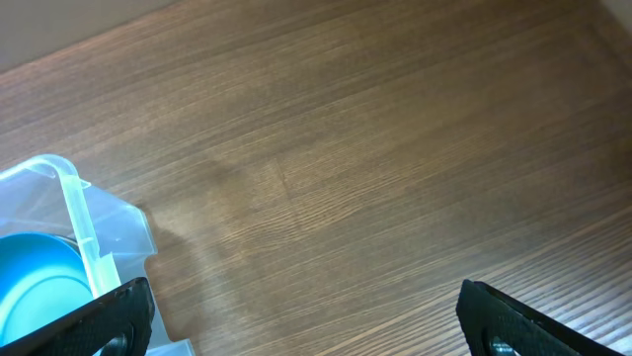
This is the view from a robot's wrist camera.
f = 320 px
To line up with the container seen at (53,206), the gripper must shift left.
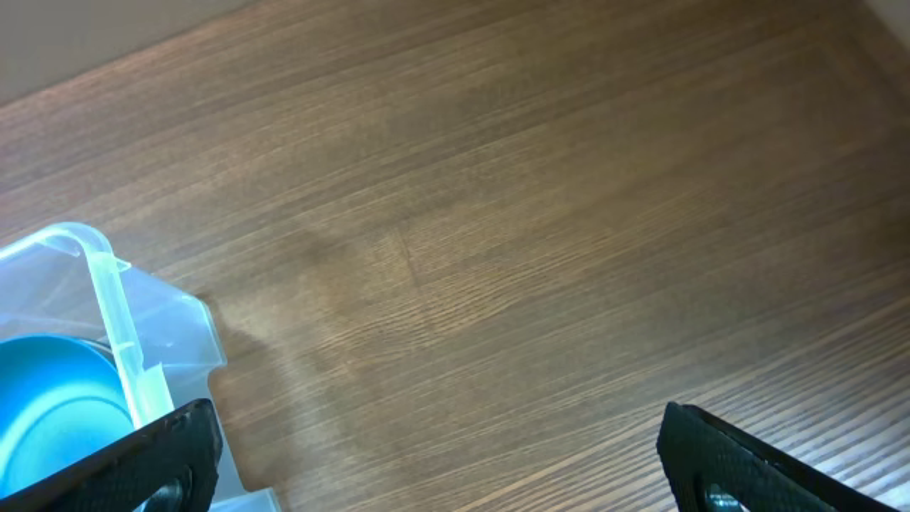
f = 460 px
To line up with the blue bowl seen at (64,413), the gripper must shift left.
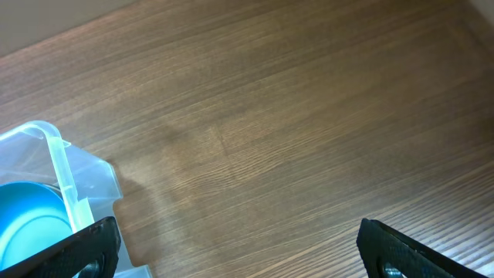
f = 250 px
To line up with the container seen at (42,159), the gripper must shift left.
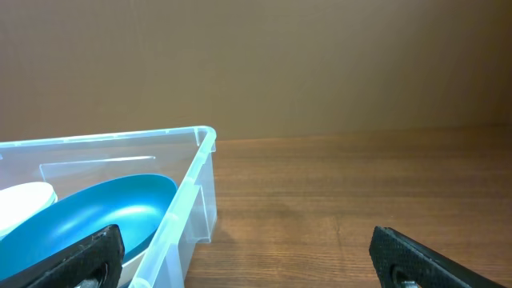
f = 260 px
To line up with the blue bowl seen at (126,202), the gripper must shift left.
